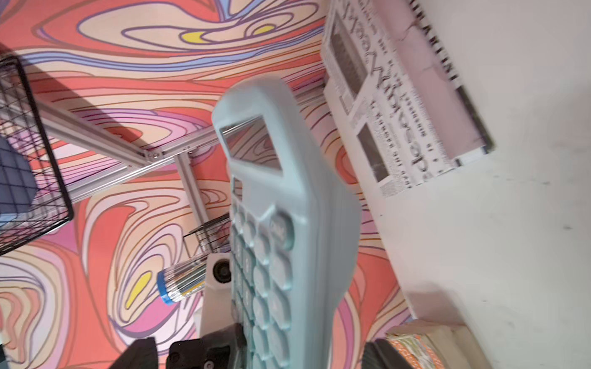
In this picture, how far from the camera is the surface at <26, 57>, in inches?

Looks like 11.3 inches.

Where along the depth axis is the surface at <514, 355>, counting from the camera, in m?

The camera is 0.358 meters from the surface at <514, 355>.

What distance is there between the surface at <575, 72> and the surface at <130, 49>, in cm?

It's about 43.0 centimeters.

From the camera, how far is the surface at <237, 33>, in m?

It's roughly 0.408 meters from the lens.

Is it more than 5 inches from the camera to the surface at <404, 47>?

yes

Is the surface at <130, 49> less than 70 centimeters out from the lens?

yes

